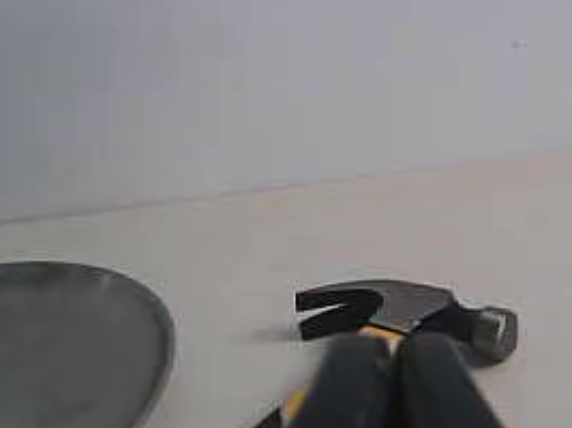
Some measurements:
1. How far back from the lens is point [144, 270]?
Around 0.652 m.
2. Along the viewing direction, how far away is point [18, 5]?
Around 0.670 m.
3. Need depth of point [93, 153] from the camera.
Around 0.717 m.
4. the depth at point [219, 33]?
Around 0.671 m.
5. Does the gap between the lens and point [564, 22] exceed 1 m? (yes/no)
No.
